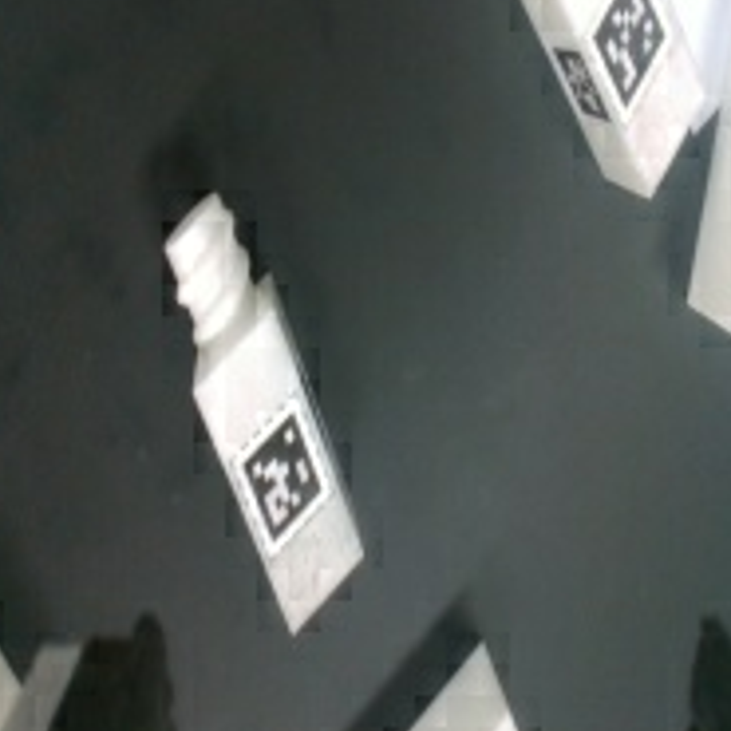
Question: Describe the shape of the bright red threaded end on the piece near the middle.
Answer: The threaded end is white rather than red, and it is shaped like a thick screw.

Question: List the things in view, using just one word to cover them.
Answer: Blocks

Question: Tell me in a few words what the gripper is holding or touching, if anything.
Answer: Nothing that can be seen

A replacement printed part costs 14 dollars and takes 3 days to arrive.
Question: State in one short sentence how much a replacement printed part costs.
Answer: A replacement printed part costs 14 dollars.

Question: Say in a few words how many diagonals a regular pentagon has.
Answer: Five diagonals

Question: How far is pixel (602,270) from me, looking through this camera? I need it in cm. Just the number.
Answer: 25.7

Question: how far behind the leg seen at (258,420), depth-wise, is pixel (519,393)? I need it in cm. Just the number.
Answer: 5.1

